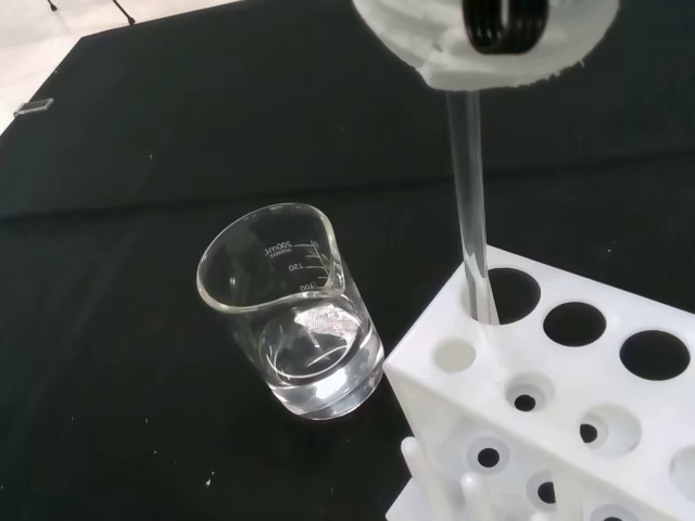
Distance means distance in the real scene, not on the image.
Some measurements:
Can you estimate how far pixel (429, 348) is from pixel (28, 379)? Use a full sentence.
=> The straight-line distance between pixel (28, 379) and pixel (429, 348) is 31.0 cm.
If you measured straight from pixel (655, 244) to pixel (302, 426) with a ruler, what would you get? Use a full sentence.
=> As the crow flies, pixel (655, 244) to pixel (302, 426) is 21.4 cm.
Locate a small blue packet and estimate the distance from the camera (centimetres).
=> I can't see the small blue packet here.
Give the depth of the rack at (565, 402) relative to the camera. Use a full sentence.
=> Along the camera's viewing axis, the rack at (565, 402) is 22.3 cm out.
